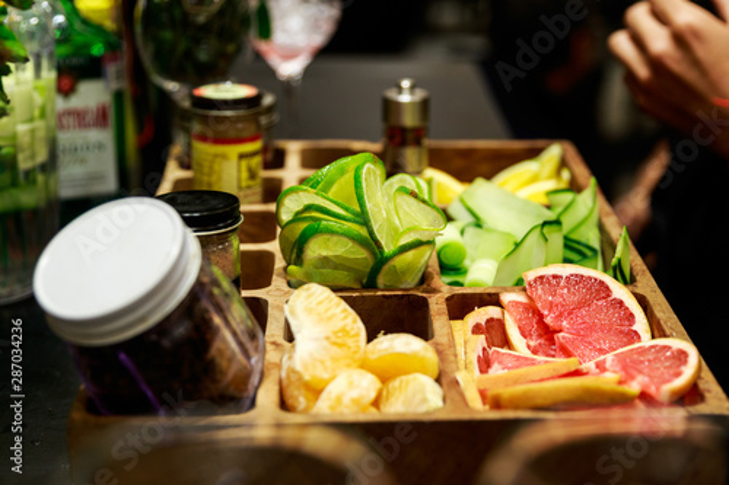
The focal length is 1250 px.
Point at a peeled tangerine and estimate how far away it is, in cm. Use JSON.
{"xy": [324, 334], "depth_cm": 60.7}
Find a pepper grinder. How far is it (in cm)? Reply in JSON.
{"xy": [406, 127], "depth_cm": 90.7}
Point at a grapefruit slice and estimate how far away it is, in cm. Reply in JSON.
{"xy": [563, 393], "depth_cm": 57.9}
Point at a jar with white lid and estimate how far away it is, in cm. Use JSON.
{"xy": [147, 313], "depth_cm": 53.5}
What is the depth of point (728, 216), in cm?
96.1
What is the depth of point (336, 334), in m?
0.609
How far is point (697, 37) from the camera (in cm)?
89.9
